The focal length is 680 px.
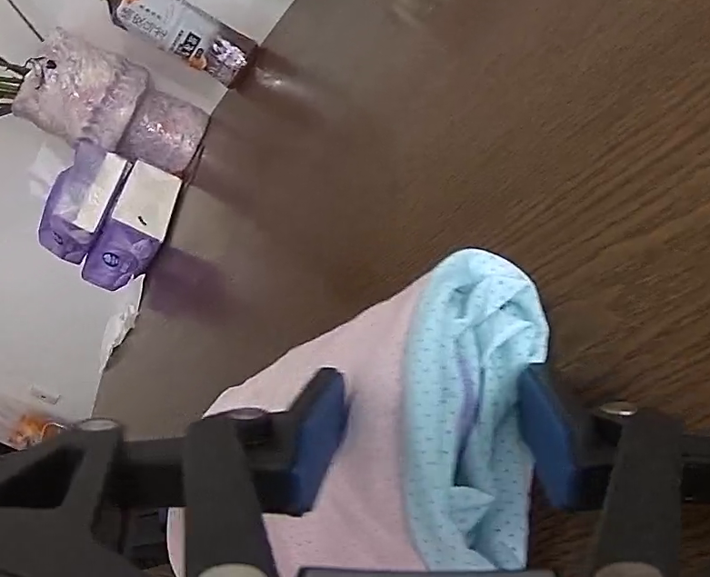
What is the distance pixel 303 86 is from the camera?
505 millimetres

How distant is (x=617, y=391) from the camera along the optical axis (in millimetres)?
149

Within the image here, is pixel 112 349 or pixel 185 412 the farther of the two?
pixel 112 349

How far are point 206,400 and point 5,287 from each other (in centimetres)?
114.4

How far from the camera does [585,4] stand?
220mm

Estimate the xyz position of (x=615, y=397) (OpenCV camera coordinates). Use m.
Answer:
(0.060, 0.026, 0.149)

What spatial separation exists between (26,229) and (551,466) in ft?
4.09

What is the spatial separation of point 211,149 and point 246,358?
43.6 centimetres

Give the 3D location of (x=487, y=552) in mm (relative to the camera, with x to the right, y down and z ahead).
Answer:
(25, 53, 126)

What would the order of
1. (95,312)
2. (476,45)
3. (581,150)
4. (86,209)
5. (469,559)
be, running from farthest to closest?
(95,312) → (86,209) → (476,45) → (581,150) → (469,559)

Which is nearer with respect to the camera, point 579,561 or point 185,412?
point 579,561

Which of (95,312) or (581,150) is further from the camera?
(95,312)

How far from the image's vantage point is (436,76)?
303mm

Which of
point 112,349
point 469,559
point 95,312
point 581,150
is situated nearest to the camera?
point 469,559

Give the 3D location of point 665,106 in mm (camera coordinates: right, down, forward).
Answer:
(85, -49, 167)

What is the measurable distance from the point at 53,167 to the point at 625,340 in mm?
718

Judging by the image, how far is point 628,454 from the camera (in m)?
0.08

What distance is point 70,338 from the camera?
1.48 m

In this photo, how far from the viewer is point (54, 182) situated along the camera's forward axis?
2.397 feet

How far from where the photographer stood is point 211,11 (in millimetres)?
748

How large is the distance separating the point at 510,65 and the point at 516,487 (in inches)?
6.85

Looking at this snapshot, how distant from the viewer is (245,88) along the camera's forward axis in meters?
0.73

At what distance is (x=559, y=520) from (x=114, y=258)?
706mm
